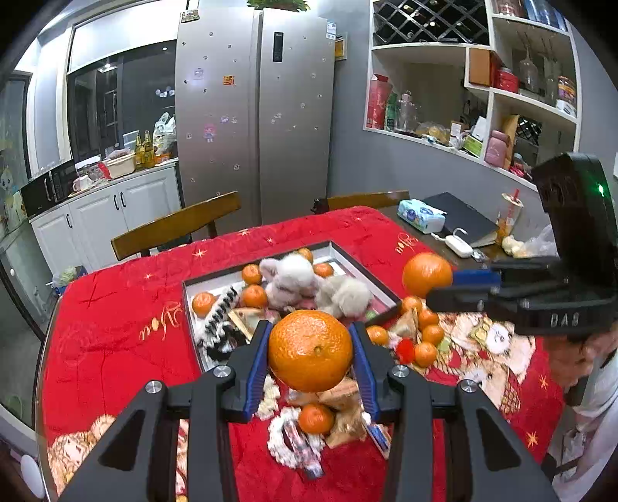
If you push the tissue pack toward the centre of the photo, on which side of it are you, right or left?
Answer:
right
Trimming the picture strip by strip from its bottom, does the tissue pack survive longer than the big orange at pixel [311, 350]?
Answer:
yes
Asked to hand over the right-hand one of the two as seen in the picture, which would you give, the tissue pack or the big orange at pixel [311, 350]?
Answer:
the tissue pack
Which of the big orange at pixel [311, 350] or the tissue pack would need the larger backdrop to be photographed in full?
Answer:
the tissue pack
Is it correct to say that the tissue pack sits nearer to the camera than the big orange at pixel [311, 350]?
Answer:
no
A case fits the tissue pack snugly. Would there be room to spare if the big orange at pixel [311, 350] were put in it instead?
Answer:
yes
